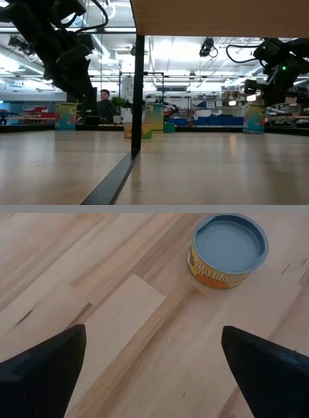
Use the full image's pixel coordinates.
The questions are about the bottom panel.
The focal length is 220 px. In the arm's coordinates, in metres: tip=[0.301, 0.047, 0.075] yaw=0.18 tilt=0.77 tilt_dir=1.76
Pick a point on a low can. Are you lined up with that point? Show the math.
Low can: at (227, 250)
Going straight down, the gripper lands at: (152, 362)
Gap right in the picture ≈ 0.068 m
Gap up in the picture ≈ 0.091 m
Picture right, in the arm's axes = (cos(yaw), sin(yaw)) = (cos(0.18), sin(0.18)) = (0.984, 0.179)
Picture up, in the arm's axes = (-sin(yaw), cos(yaw)) = (-0.179, 0.984)
Move = gap right · picture right + gap up · picture up = 0.068 · (0.984, 0.179) + 0.091 · (-0.179, 0.984) = (0.051, 0.102) m
Goal = tip + move = (0.301, 0.047) + (0.051, 0.102) = (0.352, 0.149) m
Length of the move = √(0.051² + 0.102²) = 0.114 m
Lined up (within 0.02 m)? 0.114 ≥ 0.02, so no
